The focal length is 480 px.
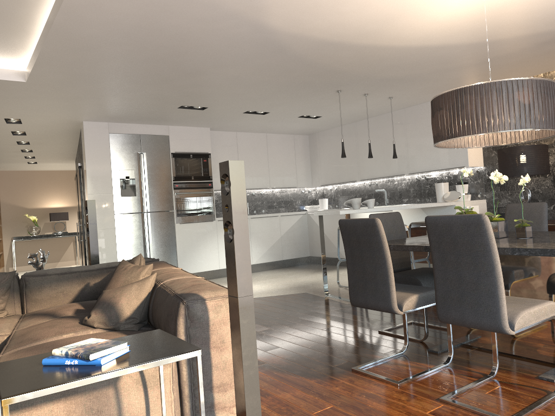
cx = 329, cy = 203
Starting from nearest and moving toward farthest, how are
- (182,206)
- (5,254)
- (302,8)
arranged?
(302,8), (182,206), (5,254)

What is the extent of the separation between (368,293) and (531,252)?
95 cm

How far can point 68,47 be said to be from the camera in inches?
154

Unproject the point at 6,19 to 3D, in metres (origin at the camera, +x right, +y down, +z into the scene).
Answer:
(-2.53, -1.44, 3.73)

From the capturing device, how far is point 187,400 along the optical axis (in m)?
2.26

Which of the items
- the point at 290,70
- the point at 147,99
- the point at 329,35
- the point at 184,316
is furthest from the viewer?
the point at 147,99

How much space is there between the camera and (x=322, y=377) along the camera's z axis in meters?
2.93

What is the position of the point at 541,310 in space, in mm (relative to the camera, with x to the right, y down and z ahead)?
(1039, 529, 2345)

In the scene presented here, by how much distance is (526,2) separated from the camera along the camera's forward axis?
3.65 meters

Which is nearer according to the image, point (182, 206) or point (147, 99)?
point (147, 99)

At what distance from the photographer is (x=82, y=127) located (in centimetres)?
684

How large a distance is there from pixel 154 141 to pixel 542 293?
614 centimetres

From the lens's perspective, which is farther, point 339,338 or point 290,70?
point 290,70

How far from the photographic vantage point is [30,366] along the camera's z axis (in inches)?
64.9

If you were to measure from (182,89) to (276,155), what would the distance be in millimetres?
3605

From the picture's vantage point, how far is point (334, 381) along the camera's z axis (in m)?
2.86

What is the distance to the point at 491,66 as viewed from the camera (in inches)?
211

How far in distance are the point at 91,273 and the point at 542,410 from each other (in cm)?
345

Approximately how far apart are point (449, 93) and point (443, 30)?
142cm

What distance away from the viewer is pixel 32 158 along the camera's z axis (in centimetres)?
998

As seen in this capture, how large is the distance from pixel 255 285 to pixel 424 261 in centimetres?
245

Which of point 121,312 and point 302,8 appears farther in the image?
point 302,8

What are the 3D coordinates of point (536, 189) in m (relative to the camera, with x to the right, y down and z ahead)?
(2.68, -0.17, 6.17)
